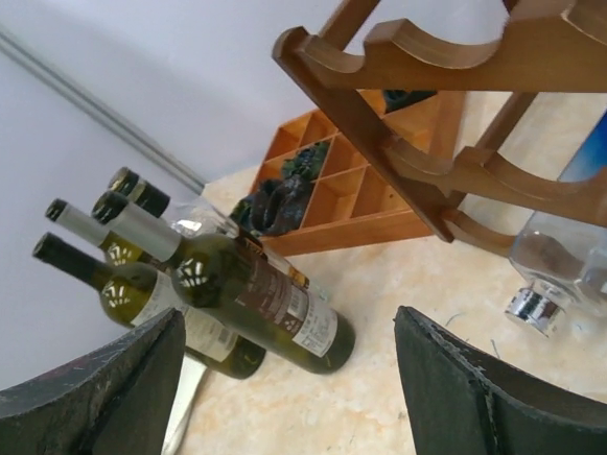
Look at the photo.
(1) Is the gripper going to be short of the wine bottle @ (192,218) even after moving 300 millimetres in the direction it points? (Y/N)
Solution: N
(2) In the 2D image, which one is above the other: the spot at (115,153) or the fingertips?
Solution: the spot at (115,153)
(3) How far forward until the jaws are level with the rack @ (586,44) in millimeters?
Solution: 77
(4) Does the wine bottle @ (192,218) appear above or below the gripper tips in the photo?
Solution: above
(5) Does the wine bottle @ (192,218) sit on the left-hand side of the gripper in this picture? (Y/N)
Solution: Y
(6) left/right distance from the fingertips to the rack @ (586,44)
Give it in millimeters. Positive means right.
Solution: +104
